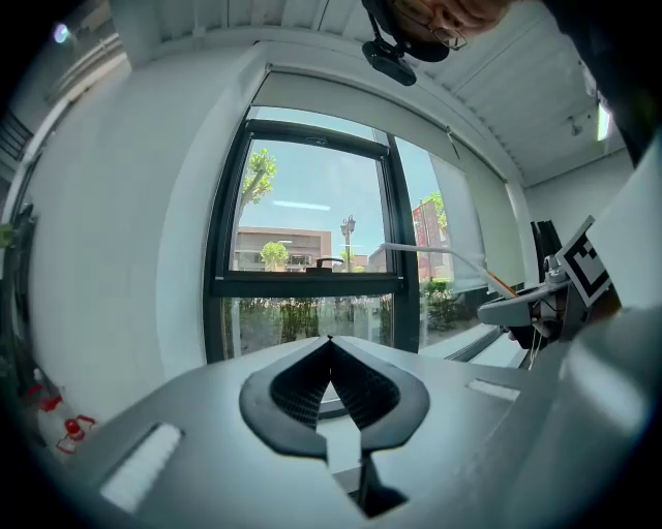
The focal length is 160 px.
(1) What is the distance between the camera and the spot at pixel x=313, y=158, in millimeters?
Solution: I'd say 772mm.
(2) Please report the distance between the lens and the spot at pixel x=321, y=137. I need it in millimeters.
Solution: Roughly 725mm.
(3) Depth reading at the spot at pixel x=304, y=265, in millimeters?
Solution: That's 695mm.
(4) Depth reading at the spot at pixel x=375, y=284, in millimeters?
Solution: Maybe 721mm.
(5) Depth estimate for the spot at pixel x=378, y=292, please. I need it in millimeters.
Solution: I'd estimate 720mm.
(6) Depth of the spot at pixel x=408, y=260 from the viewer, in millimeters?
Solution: Maybe 747mm.
